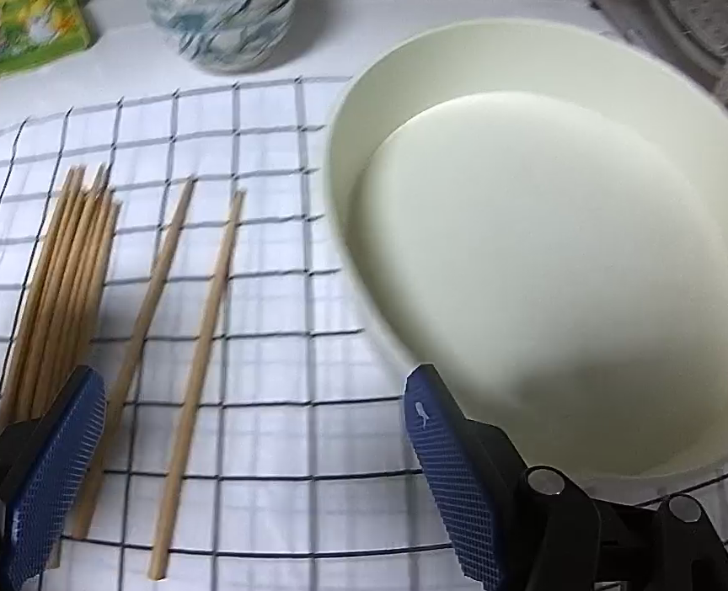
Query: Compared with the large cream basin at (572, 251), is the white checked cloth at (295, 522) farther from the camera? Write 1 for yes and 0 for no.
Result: 0
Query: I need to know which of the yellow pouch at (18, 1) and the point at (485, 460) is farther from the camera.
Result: the yellow pouch at (18, 1)
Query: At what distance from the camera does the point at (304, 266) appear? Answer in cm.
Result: 30cm
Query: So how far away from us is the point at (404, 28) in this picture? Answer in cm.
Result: 43cm
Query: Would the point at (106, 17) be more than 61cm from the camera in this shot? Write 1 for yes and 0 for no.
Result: 0
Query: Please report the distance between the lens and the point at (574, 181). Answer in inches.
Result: 12in
